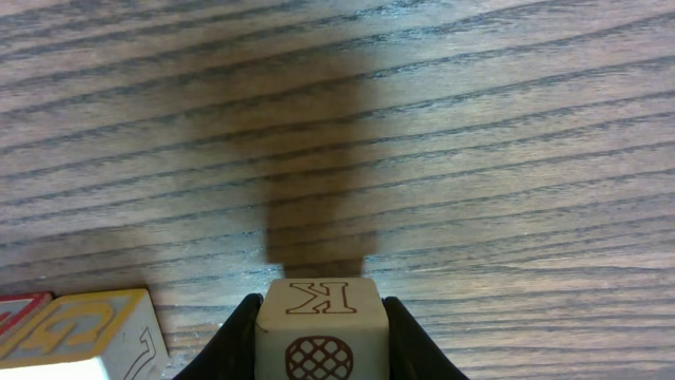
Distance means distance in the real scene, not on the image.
Question: Estimate the distance that separates pixel (636, 170) and pixel (121, 16).
Answer: Roughly 15.5 cm.

Question: Compute the depth of pixel (636, 170) in camera coordinates.
Answer: The depth is 10.7 cm.

Question: Pixel (528, 213) and pixel (121, 16): which is further from the camera?
Answer: My answer is pixel (528, 213).

